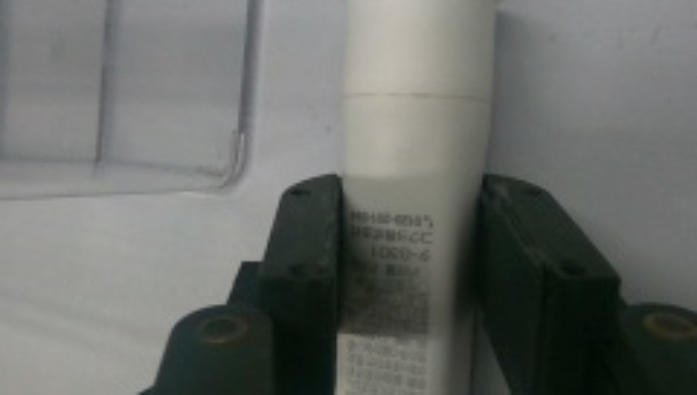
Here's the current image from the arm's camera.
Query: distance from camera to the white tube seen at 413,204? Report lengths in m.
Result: approx. 0.085 meters
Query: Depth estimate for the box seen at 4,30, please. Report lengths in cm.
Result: approx. 16.8 centimeters
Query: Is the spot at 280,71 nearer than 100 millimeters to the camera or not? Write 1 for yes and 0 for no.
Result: 0
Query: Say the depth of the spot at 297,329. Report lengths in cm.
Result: approx. 7.2 centimeters
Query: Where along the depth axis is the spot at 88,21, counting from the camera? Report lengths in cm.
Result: approx. 15.3 centimeters
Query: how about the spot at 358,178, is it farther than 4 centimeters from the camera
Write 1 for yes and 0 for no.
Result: 1
